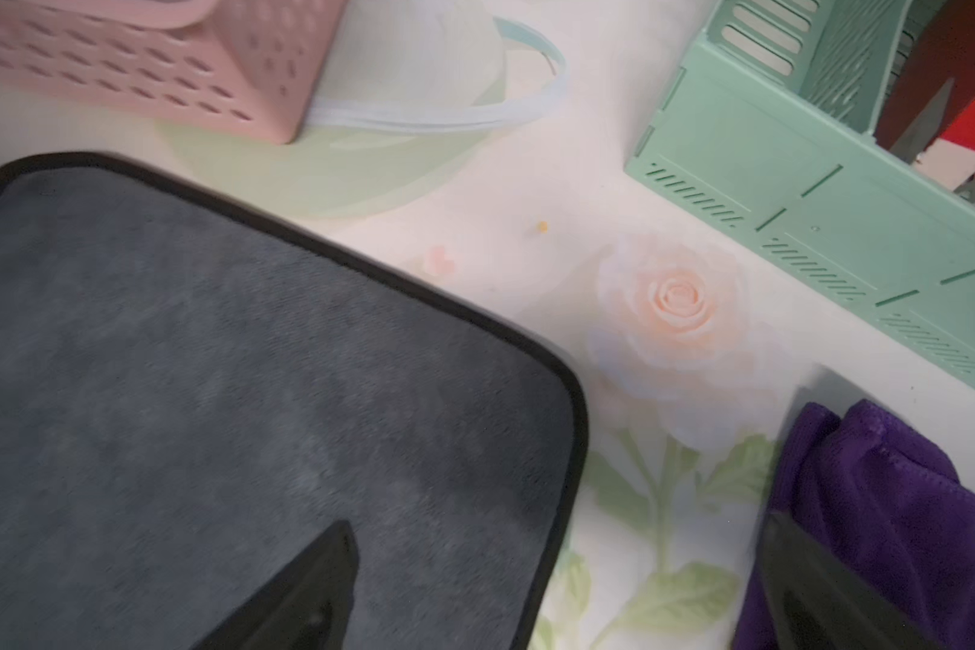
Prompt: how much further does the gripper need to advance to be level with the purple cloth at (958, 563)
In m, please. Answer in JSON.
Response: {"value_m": 0.067}

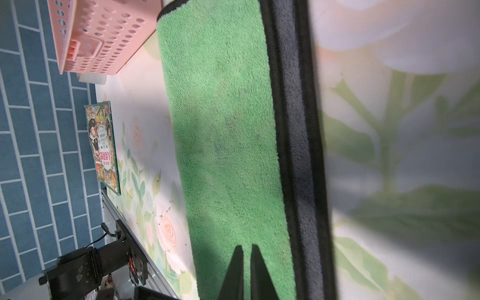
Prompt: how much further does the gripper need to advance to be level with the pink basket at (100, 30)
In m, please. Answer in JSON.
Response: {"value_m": 0.188}

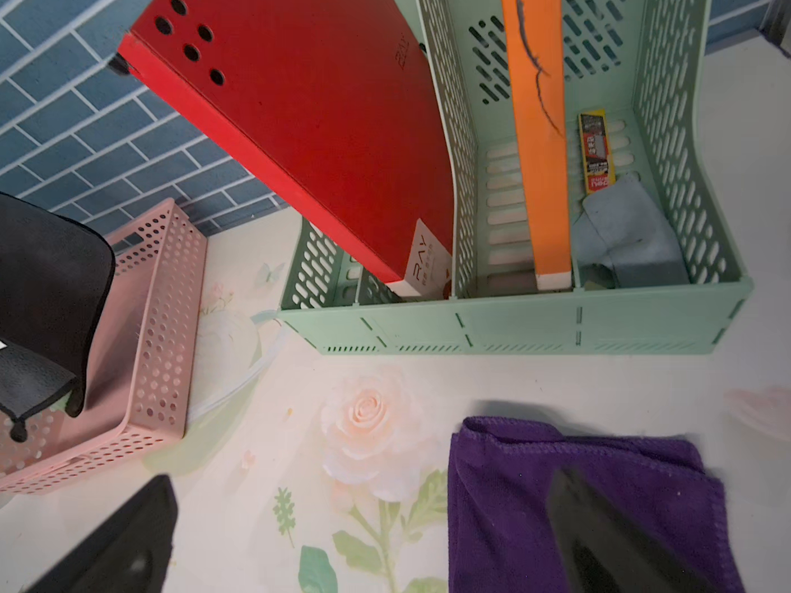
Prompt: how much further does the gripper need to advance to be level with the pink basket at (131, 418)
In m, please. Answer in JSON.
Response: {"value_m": 0.211}

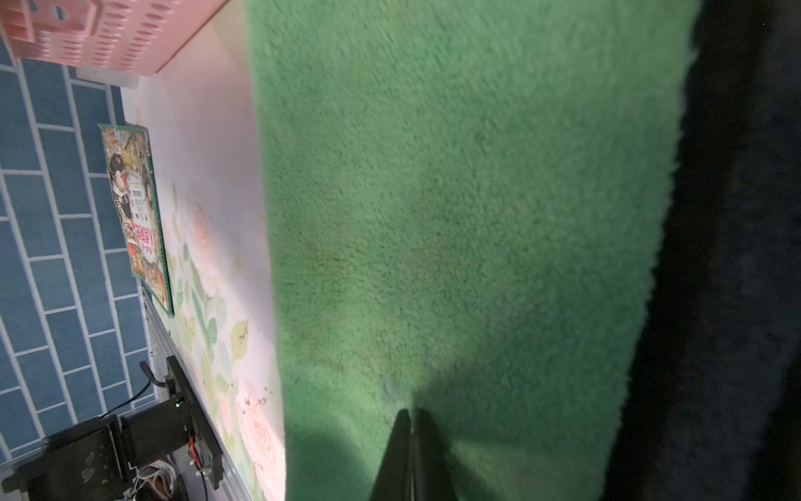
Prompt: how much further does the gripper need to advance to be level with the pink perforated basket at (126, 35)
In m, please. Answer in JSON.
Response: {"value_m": 0.162}

